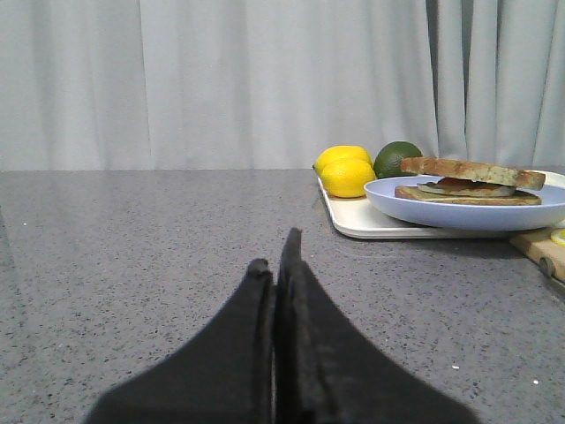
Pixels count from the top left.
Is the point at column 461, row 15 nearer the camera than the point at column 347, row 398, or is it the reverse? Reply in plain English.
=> The point at column 347, row 398 is closer to the camera.
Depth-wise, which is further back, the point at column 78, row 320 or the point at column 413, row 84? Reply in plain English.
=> The more distant is the point at column 413, row 84.
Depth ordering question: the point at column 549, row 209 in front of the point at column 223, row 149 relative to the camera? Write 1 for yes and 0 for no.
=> 1
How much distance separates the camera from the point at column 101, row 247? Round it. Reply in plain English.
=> Depth: 45 centimeters.
